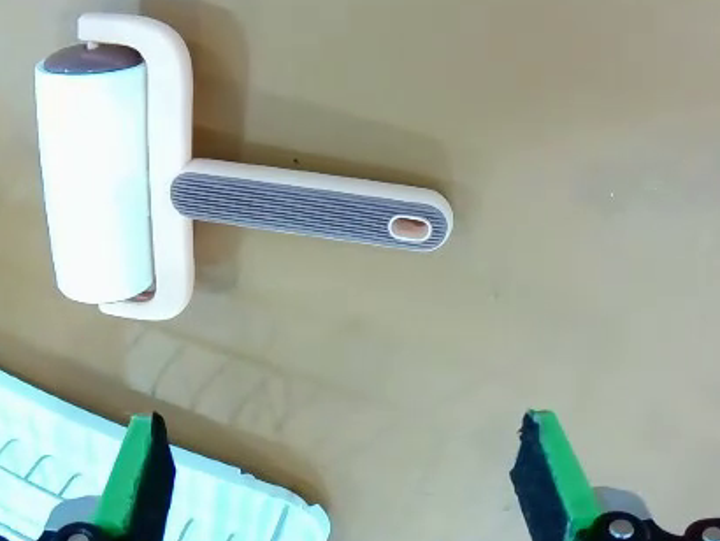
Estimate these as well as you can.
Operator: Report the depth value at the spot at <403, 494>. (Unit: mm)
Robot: 353 millimetres
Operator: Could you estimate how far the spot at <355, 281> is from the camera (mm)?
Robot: 285 millimetres
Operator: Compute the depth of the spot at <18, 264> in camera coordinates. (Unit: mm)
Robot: 325 millimetres
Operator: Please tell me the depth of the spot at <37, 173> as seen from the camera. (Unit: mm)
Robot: 290 millimetres
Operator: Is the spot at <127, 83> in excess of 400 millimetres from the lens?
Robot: no
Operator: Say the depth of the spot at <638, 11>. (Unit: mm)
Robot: 201 millimetres
